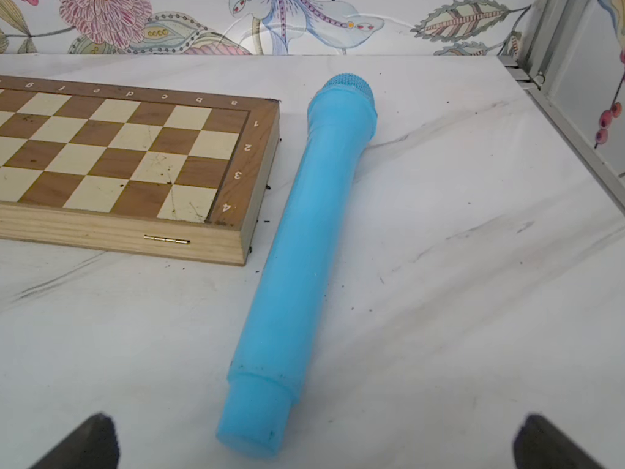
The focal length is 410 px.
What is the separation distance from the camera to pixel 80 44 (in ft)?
1.401

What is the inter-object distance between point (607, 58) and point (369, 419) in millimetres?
386

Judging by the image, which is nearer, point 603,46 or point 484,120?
point 484,120

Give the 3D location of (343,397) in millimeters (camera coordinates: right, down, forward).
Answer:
(14, 67, 188)

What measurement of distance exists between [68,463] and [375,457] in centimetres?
12.5

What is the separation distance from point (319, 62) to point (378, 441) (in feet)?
1.081

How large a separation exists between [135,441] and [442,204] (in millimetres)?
210

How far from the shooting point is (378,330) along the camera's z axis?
0.209 metres

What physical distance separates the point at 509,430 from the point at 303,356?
9.4 centimetres

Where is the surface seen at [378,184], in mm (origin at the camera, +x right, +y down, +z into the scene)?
(45, -33, 280)

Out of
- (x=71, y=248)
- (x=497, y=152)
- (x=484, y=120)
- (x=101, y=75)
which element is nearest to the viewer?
(x=71, y=248)

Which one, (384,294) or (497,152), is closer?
(384,294)

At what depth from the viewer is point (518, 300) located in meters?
0.225

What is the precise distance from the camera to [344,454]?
0.173 metres

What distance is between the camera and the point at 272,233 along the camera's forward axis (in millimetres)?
249

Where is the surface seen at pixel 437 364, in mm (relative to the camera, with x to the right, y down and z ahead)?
(60, 57, 199)

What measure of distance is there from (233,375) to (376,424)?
0.214 feet

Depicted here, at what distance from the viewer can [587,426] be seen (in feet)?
0.603

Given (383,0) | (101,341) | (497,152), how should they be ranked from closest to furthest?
(101,341) < (497,152) < (383,0)

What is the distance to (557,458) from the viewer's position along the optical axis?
83mm

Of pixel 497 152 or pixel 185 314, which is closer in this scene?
pixel 185 314

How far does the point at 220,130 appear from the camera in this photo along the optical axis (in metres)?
0.262

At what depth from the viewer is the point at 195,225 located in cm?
21.2
